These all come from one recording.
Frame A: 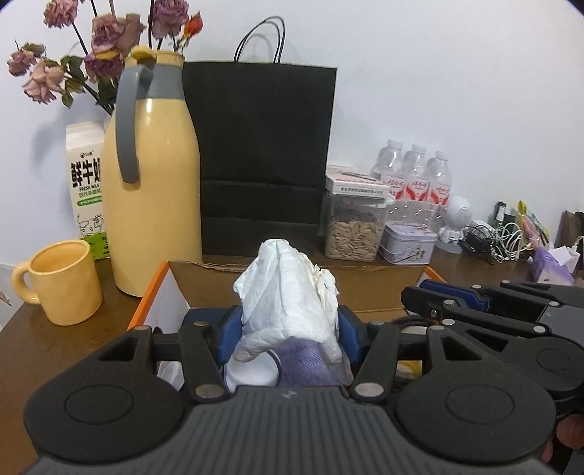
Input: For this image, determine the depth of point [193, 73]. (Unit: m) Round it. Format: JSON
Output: {"result_m": 0.35}
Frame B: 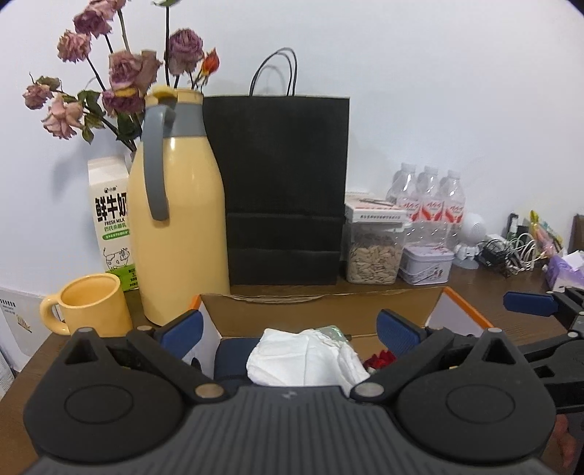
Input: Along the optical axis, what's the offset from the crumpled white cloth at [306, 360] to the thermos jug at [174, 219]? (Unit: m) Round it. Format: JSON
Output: {"result_m": 0.08}
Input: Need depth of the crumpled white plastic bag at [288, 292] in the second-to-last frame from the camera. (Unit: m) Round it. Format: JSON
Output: {"result_m": 0.12}
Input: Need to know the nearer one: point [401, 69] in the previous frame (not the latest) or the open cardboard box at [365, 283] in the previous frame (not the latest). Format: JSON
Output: {"result": "open cardboard box at [365, 283] in the previous frame (not the latest)"}
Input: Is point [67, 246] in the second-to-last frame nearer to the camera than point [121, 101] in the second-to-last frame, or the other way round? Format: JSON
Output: {"result": "point [121, 101] in the second-to-last frame"}
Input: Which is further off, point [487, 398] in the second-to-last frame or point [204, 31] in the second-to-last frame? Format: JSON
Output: {"result": "point [204, 31] in the second-to-last frame"}
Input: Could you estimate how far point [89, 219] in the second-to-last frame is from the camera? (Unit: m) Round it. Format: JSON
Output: {"result_m": 0.35}
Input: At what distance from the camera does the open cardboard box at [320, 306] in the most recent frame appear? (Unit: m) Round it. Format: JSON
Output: {"result_m": 0.32}
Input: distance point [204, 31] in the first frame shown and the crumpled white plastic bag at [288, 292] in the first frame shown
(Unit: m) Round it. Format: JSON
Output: {"result_m": 0.54}
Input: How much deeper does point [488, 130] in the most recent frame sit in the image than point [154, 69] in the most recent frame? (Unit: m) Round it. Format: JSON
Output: {"result_m": 0.23}
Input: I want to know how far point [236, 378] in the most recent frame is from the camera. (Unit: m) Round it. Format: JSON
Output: {"result_m": 0.24}
